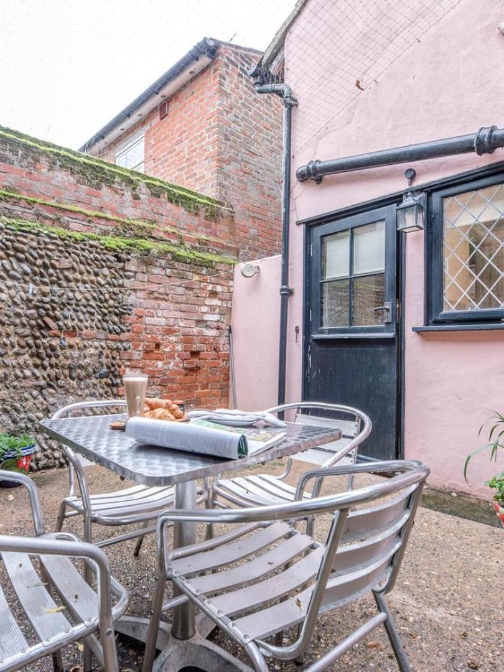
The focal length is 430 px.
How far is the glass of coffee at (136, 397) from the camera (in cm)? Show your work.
Opposite edges: (135, 373), (135, 416)
Actual size ≈ 15.7 cm
Size in the image = 416 - 373 = 43 px
Depth = focal length × actual size / size in the image = 430 × 15.7 / 43 = 157.0 cm
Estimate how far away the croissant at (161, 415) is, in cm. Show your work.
Opposite edges: (142, 413), (176, 418)
Actual size ≈ 12.2 cm
Size in the image = √((176 - 142)² + (418 - 413)²) = 34 px
Depth = focal length × actual size / size in the image = 430 × 12.2 / 34 = 154.3 cm
